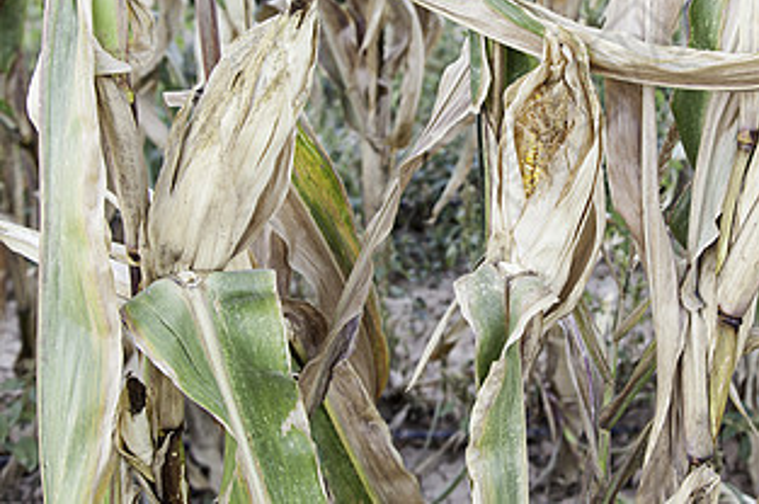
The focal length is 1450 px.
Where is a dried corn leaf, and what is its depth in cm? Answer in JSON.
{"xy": [384, 221], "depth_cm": 121.5}
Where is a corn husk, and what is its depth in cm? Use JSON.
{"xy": [551, 175], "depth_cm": 108.5}
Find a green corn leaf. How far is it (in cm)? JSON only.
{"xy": [529, 15], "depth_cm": 107.7}
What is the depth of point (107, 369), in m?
1.021
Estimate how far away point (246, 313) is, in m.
1.065
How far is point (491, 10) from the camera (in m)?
1.083
